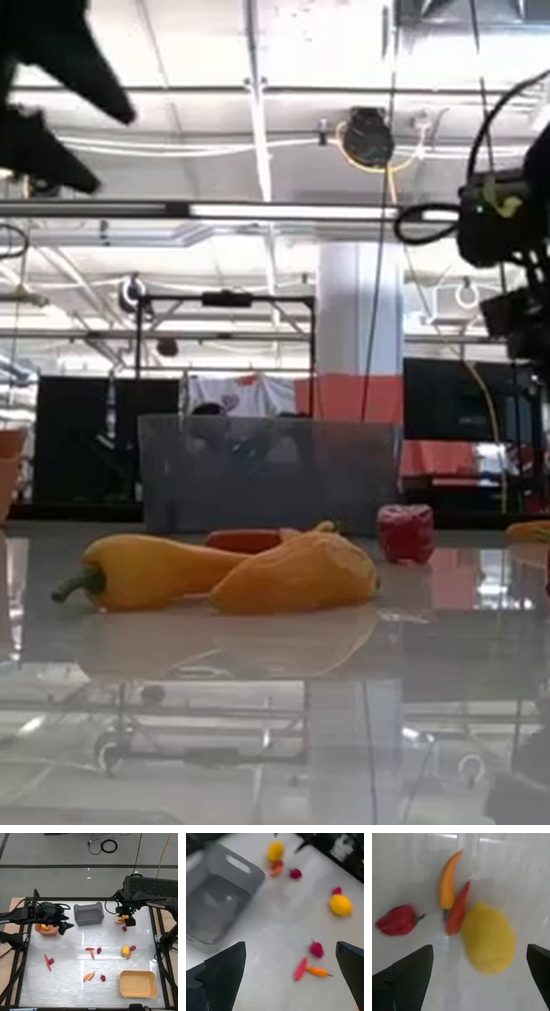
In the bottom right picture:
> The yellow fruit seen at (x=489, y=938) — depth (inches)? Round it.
6 inches
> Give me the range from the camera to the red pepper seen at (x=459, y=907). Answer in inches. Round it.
6 inches
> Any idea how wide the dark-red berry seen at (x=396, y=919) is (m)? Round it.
0.04 meters
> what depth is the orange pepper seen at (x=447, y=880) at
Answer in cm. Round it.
15 centimeters
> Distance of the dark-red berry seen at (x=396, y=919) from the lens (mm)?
150 millimeters
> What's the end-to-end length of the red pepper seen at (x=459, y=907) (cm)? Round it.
6 centimeters
